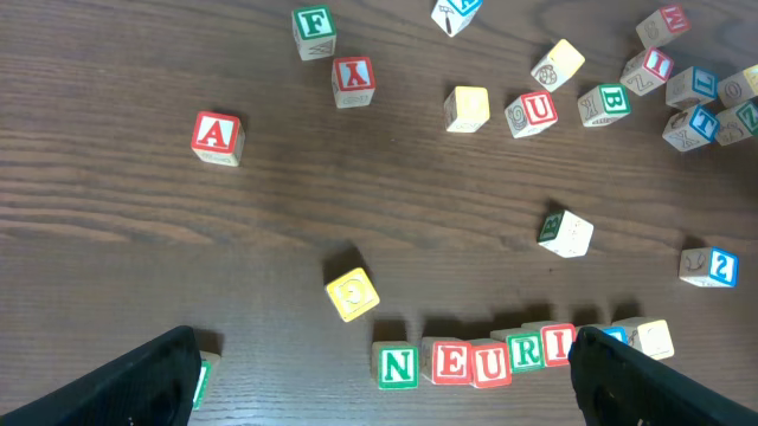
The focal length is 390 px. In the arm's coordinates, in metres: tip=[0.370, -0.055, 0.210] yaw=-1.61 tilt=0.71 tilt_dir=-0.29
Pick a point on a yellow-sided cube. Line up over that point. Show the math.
Yellow-sided cube: at (351, 291)
Spot straight below the gripper: (320, 315)
Offset right in the picture ≈ 0.019 m
Offset up in the picture ≈ 0.018 m
Picture right, in the arm's axes = (cos(yaw), sin(yaw)) = (cos(-1.61), sin(-1.61)) = (-0.039, -0.999)
Picture up, in the arm's axes = (-sin(yaw), cos(yaw)) = (0.999, -0.039)
Move = offset right · picture right + offset up · picture up = 0.019 · (-0.039, -0.999) + 0.018 · (0.999, -0.039) = (0.017, -0.020) m
Goal = tip + move = (0.370, -0.055) + (0.017, -0.020) = (0.387, -0.075) m
Length of the move = √(0.017² + (-0.020)²) = 0.026 m
Lined up already (within 0.02 m)? 0.026 ≥ 0.02, so no
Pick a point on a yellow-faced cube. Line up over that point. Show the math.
Yellow-faced cube: at (561, 63)
Spot straight below the gripper: (320, 315)
Offset right in the picture ≈ 0.208 m
Offset up in the picture ≈ 0.229 m
Picture right, in the arm's axes = (cos(yaw), sin(yaw)) = (cos(-1.61), sin(-1.61)) = (-0.039, -0.999)
Picture up, in the arm's axes = (-sin(yaw), cos(yaw)) = (0.999, -0.039)
Move = offset right · picture right + offset up · picture up = 0.208 · (-0.039, -0.999) + 0.229 · (0.999, -0.039) = (0.221, -0.217) m
Goal = tip + move = (0.370, -0.055) + (0.221, -0.217) = (0.591, -0.272) m
Length of the move = √(0.221² + (-0.217)²) = 0.310 m
Lined up already (within 0.02 m)? 0.310 ≥ 0.02, so no
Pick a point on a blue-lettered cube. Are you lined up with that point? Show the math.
Blue-lettered cube: at (708, 265)
Spot straight below the gripper: (320, 315)
Offset right in the picture ≈ 0.344 m
Offset up in the picture ≈ 0.047 m
Picture right, in the arm's axes = (cos(yaw), sin(yaw)) = (cos(-1.61), sin(-1.61)) = (-0.039, -0.999)
Picture up, in the arm's axes = (-sin(yaw), cos(yaw)) = (0.999, -0.039)
Move = offset right · picture right + offset up · picture up = 0.344 · (-0.039, -0.999) + 0.047 · (0.999, -0.039) = (0.034, -0.345) m
Goal = tip + move = (0.370, -0.055) + (0.034, -0.345) = (0.404, -0.400) m
Length of the move = √(0.034² + (-0.345)²) = 0.347 m
Lined up (within 0.02 m)? 0.347 ≥ 0.02, so no
